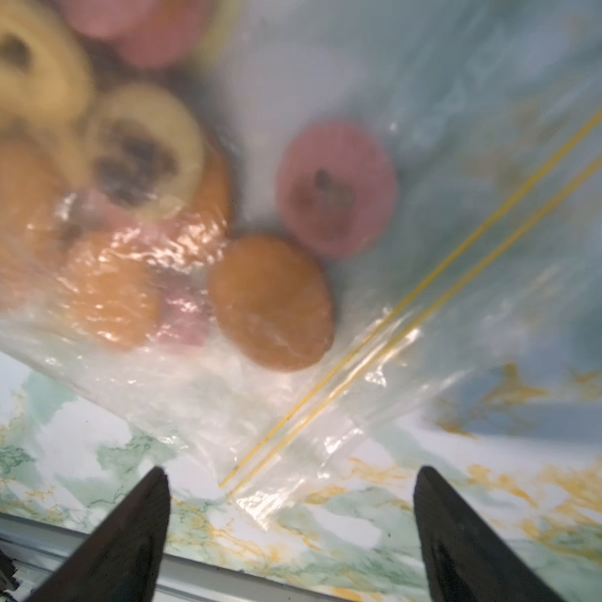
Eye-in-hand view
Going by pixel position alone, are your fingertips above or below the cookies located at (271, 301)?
Below
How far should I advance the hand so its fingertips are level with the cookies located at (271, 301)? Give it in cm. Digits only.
3.1
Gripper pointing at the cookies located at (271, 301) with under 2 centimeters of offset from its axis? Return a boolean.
False
